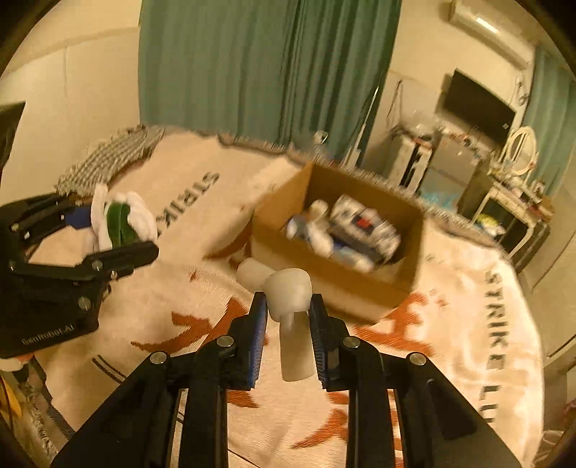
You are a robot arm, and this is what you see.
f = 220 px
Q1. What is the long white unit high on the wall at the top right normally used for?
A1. It is an air conditioner, used for cooling the room.

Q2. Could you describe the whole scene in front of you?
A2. I see a bedroom with a bed covered in a cream sheet that has reddish-brown patterns and dark lettering. A cardboard box of assorted items sits on the bed, and black gripper arms reach in from the left and the bottom. Behind it are green curtains, a wall-mounted screen and an air conditioner.

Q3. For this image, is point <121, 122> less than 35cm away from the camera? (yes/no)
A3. No.

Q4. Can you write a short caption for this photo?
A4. Robot grippers reach over a patterned bed in a bedroom with green curtains.

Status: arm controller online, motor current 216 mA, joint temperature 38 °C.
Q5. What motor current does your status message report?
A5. 216 mA

